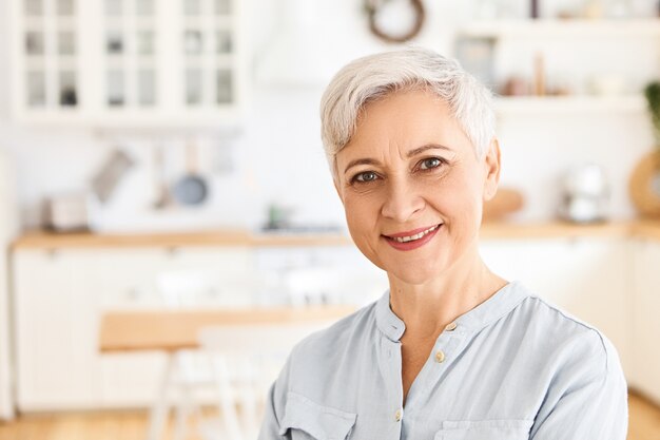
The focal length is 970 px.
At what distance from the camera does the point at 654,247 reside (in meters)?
4.90

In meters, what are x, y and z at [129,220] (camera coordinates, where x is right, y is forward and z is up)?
(-1.13, 5.49, 0.00)

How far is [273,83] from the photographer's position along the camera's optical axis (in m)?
5.48

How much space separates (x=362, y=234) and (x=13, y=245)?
12.5ft

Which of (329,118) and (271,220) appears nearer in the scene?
(329,118)

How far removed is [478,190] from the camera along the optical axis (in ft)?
4.64

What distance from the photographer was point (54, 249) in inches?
192

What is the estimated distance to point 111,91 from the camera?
5.14m

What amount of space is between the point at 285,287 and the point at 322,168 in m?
1.46

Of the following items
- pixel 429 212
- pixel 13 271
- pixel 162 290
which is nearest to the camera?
pixel 429 212

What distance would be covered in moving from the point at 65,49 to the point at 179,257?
4.19 feet

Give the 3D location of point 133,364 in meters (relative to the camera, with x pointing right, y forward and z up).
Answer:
(-1.00, 4.95, -0.73)

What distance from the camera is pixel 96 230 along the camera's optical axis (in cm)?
535

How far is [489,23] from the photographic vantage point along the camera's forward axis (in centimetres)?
542

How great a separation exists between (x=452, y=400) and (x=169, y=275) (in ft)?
9.10

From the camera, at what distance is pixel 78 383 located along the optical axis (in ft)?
16.2

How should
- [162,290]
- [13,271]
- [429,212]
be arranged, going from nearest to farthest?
1. [429,212]
2. [162,290]
3. [13,271]

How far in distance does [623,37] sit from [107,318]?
360cm

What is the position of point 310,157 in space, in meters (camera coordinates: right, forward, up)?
(-0.11, 5.53, 0.35)

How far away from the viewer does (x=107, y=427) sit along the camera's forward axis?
15.6ft

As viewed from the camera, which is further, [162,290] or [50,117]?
[50,117]

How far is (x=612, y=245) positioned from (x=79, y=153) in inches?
117

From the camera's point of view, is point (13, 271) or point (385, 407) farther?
point (13, 271)
